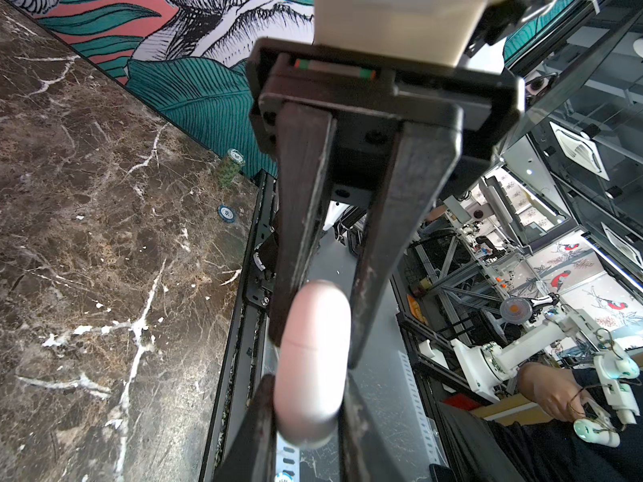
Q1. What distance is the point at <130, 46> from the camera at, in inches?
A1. 21.2 inches

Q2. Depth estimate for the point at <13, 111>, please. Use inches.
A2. 13.0 inches

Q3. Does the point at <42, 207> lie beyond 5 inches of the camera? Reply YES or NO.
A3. YES

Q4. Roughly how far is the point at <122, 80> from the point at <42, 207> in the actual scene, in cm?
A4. 42.9 centimetres

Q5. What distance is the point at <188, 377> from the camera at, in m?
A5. 0.318 metres

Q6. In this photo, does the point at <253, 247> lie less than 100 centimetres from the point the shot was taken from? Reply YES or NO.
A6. YES

